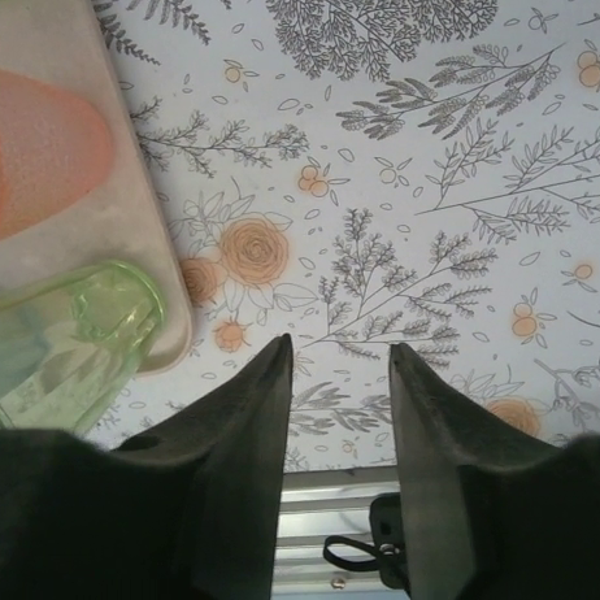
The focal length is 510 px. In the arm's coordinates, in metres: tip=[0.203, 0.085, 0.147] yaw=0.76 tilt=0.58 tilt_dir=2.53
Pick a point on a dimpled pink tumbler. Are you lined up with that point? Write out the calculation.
Dimpled pink tumbler: at (20, 146)
Where the gripper would land: (377, 246)
Gap right in the picture ≈ -0.129 m
Gap up in the picture ≈ 0.057 m
Picture right, in the arm's axes = (cos(yaw), sin(yaw)) = (cos(0.76), sin(0.76)) = (0.725, 0.689)
Picture up, in the arm's axes = (-sin(yaw), cos(yaw)) = (-0.689, 0.725)
Move = gap right · picture right + gap up · picture up = -0.129 · (0.725, 0.689) + 0.057 · (-0.689, 0.725) = (-0.133, -0.048) m
Goal = tip + move = (0.203, 0.085) + (-0.133, -0.048) = (0.070, 0.037) m
Length of the move = √((-0.133)² + (-0.048)²) = 0.141 m
Lined up (within 0.02 m)? 0.141 ≥ 0.02, so no
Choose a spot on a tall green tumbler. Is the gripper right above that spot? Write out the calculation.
Tall green tumbler: at (42, 353)
Where the gripper would land: (377, 246)
Gap right in the picture ≈ -0.120 m
Gap up in the picture ≈ -0.021 m
Picture right, in the arm's axes = (cos(yaw), sin(yaw)) = (cos(0.76), sin(0.76)) = (0.725, 0.689)
Picture up, in the arm's axes = (-sin(yaw), cos(yaw)) = (-0.689, 0.725)
Move = gap right · picture right + gap up · picture up = -0.120 · (0.725, 0.689) + (-0.021) · (-0.689, 0.725) = (-0.073, -0.098) m
Goal = tip + move = (0.203, 0.085) + (-0.073, -0.098) = (0.130, -0.013) m
Length of the move = √((-0.073)² + (-0.098)²) = 0.122 m
Lined up (within 0.02 m)? 0.122 ≥ 0.02, so no
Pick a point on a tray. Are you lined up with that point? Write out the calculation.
Tray: at (39, 34)
Where the gripper would land: (377, 246)
Gap right in the picture ≈ -0.174 m
Gap up in the picture ≈ 0.109 m
Picture right, in the arm's axes = (cos(yaw), sin(yaw)) = (cos(0.76), sin(0.76)) = (0.725, 0.689)
Picture up, in the arm's axes = (-sin(yaw), cos(yaw)) = (-0.689, 0.725)
Move = gap right · picture right + gap up · picture up = -0.174 · (0.725, 0.689) + 0.109 · (-0.689, 0.725) = (-0.201, -0.041) m
Goal = tip + move = (0.203, 0.085) + (-0.201, -0.041) = (0.002, 0.044) m
Length of the move = √((-0.201)² + (-0.041)²) = 0.205 m
Lined up (within 0.02 m)? 0.205 ≥ 0.02, so no
